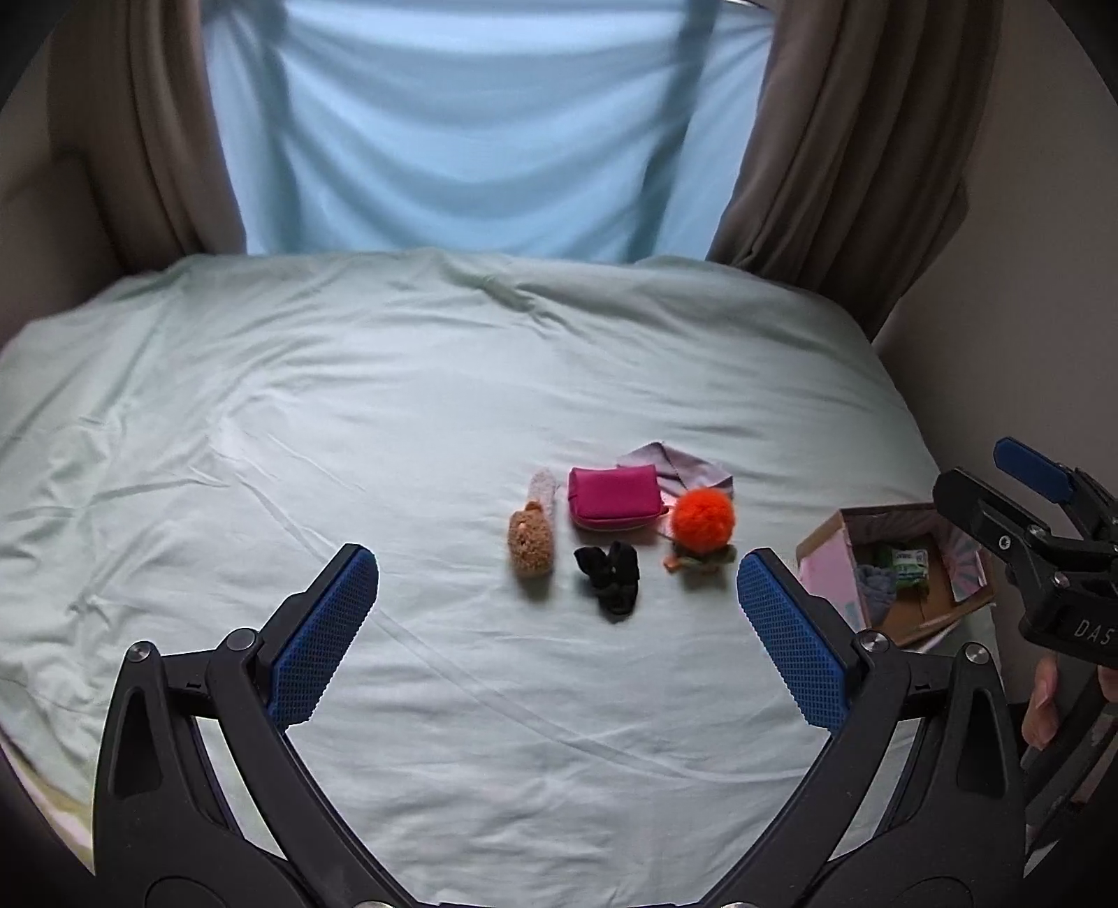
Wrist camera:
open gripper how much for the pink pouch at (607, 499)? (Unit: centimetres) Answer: Approximately 6.4 cm.
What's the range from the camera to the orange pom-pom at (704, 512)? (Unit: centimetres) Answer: Approximately 40.6 cm.
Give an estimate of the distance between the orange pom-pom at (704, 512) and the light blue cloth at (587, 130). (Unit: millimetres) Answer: Approximately 775 mm.
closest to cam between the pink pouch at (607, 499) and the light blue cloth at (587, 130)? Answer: The pink pouch.
